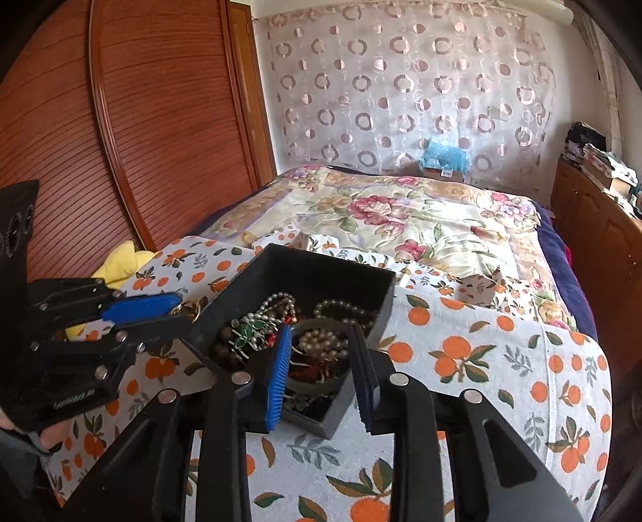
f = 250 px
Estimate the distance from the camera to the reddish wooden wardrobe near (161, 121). approximately 68.2 cm
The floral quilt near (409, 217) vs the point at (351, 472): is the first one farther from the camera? yes
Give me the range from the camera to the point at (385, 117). approximately 158.1 cm
